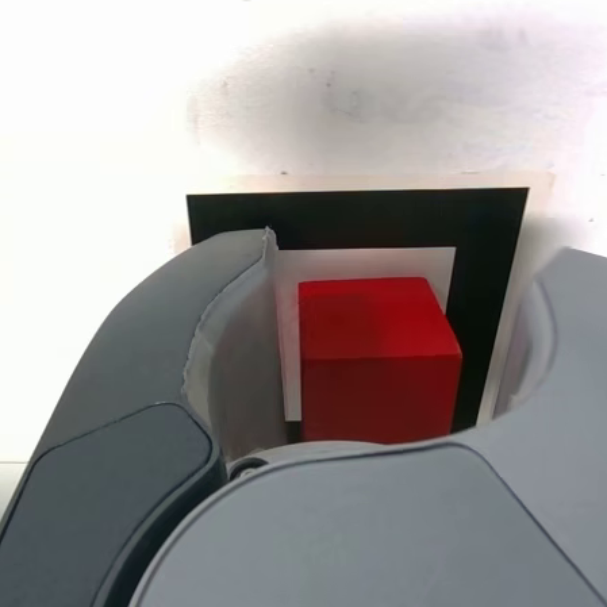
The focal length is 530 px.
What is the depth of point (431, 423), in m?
0.138
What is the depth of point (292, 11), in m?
0.128
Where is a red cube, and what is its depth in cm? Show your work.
Pixel: (379, 349)
Edges: (301, 362), (460, 358)
Size in the image = sqrt((460 - 301)^2 + (362 - 358)^2) = 159 px
Real size ≈ 3.9 cm
Distance from the camera = focal length * real size / size in the image = 530 * 3.9 / 159 = 13.0 cm
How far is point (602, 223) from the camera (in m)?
0.154
